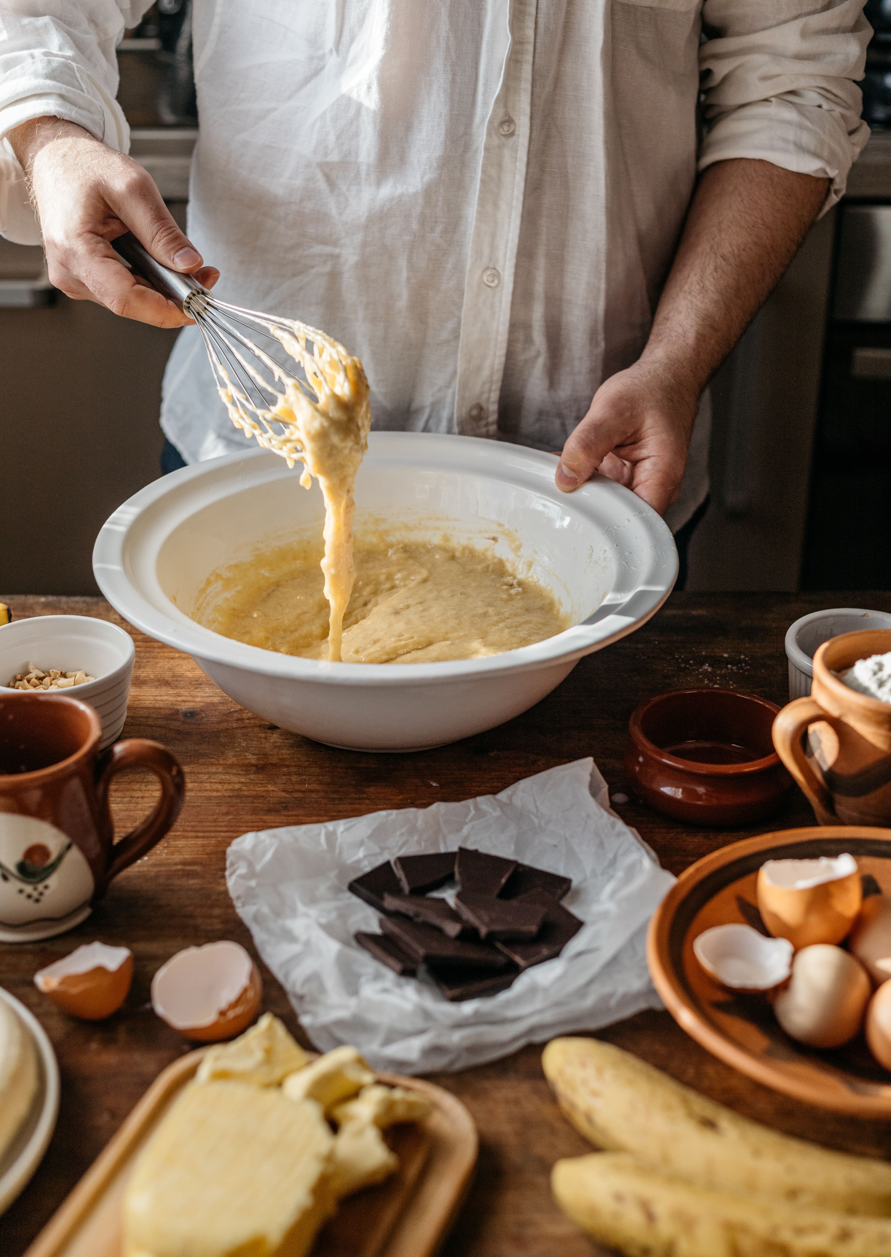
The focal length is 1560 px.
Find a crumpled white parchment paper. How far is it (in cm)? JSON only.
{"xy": [415, 1008], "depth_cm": 67.2}
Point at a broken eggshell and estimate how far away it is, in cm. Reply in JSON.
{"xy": [207, 992], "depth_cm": 67.3}
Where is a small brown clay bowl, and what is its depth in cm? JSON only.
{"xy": [706, 757], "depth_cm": 83.8}
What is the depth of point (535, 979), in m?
0.684
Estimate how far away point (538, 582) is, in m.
0.976
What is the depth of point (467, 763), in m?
0.847
